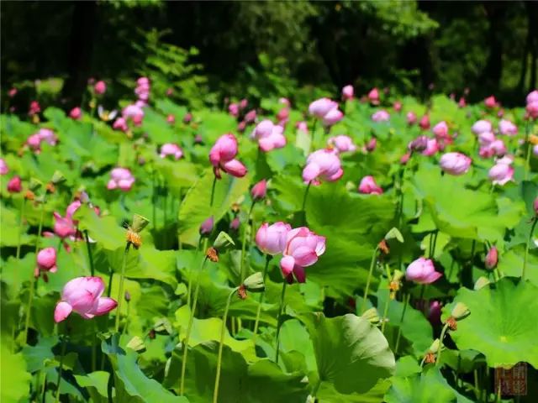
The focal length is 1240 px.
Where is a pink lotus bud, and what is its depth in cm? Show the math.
Pixel: (83, 299)
Opposite edges: (56, 306), (111, 298)
Size in pixels = sqrt((111 - 56)^2 + (306 - 298)^2) = 56 px
Real size ≈ 13.1 cm
Distance = focal length * real size / size in pixels = 1240 * 13.1 / 56 = 290.1 cm
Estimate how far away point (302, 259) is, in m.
2.994
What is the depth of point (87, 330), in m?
3.538
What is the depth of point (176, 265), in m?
3.778
